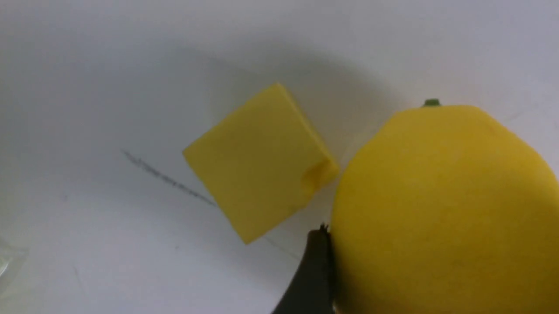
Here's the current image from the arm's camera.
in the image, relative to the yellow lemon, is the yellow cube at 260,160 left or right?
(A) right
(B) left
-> B
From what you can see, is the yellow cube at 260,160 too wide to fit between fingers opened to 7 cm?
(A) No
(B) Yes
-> A
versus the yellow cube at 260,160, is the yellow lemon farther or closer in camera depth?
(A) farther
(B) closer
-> B
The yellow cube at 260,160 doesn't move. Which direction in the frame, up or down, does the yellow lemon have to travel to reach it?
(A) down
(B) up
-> B
